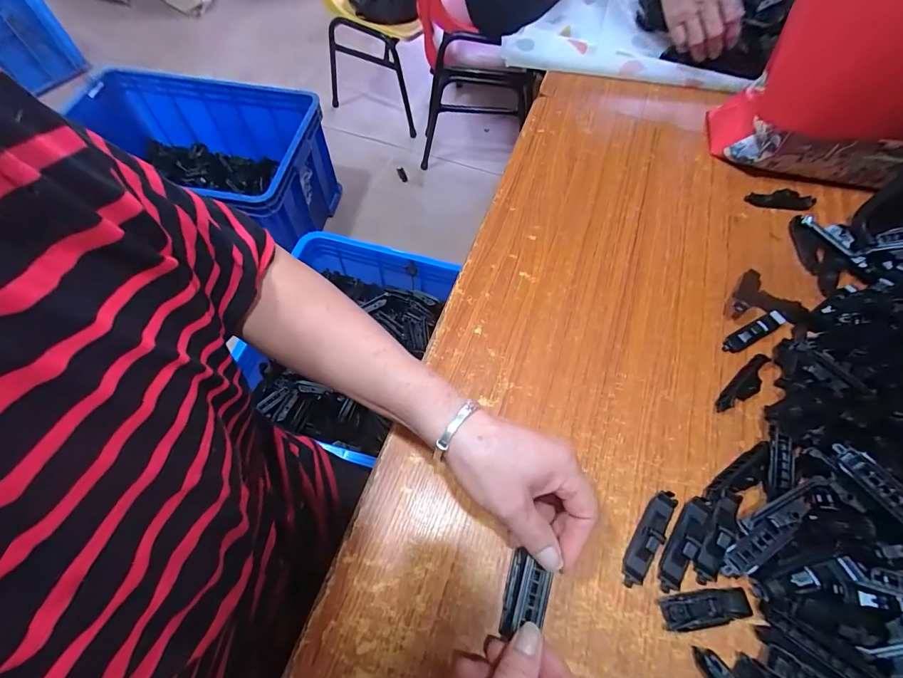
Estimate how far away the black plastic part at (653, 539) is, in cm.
32.5
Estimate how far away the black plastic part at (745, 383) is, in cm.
39.6
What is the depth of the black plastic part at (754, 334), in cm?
42.1
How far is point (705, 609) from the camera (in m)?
0.301
